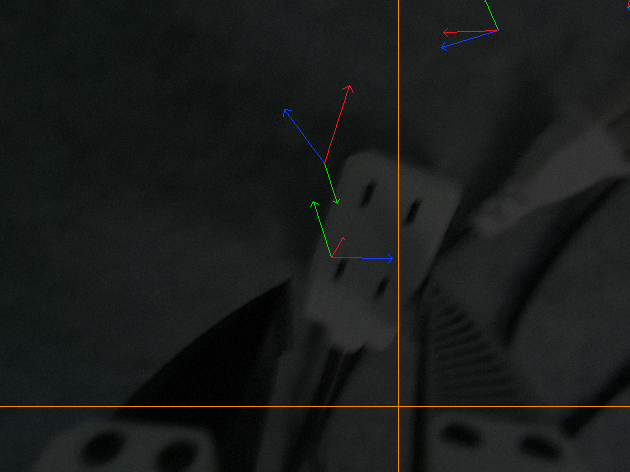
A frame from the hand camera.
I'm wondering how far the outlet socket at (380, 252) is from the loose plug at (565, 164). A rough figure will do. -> Approx. 6 centimetres.
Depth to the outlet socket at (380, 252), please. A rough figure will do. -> Approx. 12 centimetres.
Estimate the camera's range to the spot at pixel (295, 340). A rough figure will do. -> Approx. 16 centimetres.
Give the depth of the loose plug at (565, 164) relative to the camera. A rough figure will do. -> Approx. 12 centimetres.
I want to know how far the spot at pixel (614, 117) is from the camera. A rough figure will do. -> Approx. 12 centimetres.
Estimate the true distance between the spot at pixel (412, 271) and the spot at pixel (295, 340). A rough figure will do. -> Approx. 5 centimetres.
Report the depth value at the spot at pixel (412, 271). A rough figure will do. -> Approx. 12 centimetres.
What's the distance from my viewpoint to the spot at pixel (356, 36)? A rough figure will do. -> Approx. 13 centimetres.
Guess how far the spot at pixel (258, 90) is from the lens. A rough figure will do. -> Approx. 14 centimetres.
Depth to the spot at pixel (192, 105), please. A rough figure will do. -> Approx. 14 centimetres.
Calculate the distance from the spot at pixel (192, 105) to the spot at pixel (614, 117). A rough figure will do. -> Approx. 12 centimetres.
